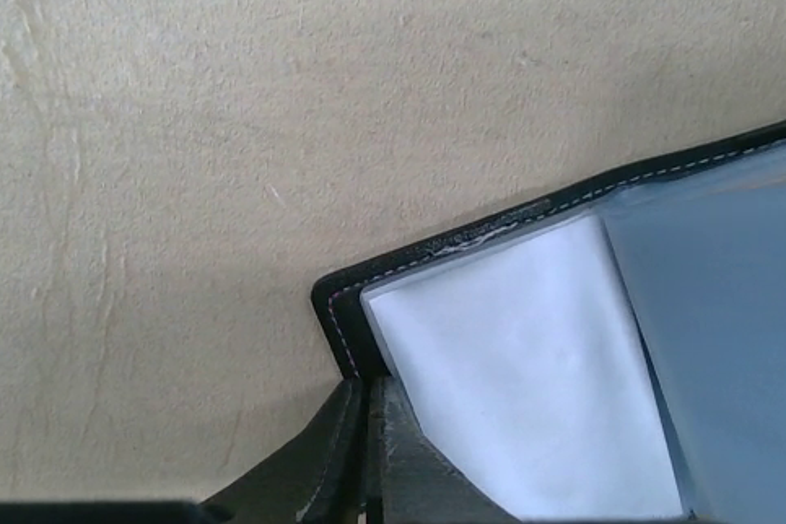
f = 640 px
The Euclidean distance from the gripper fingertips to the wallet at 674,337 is 2.8 inches.
